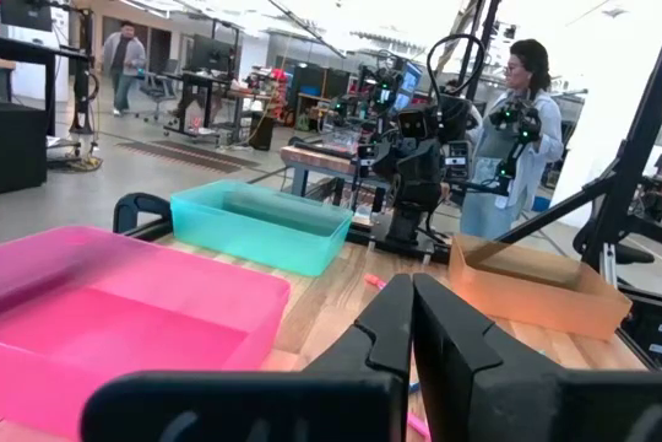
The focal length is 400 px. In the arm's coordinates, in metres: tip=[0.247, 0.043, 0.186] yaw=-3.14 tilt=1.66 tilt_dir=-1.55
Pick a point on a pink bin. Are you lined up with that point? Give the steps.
Pink bin: at (110, 306)
Where the gripper would land, going straight down: below the picture
Error right in the picture ~ -0.259 m
Error up in the picture ~ 0.274 m
Picture right, in the arm's axes = (cos(yaw), sin(yaw)) = (cos(-3.14), sin(-3.14)) = (-1.000, -0.002)
Picture up, in the arm's axes = (-sin(yaw), cos(yaw)) = (0.002, -1.000)
Move = error right * picture right + error up * picture up = -0.259 * (-1.000, -0.002) + 0.274 * (0.002, -1.000) = (0.260, -0.273) m
New position = tip + move = (0.247, 0.043) + (0.260, -0.273) = (0.507, -0.230) m
Length of the move = sqrt(0.260**2 + (-0.273)**2) = 0.377 m
Lined up (within 0.02 m)? 0.377 >= 0.02, so no
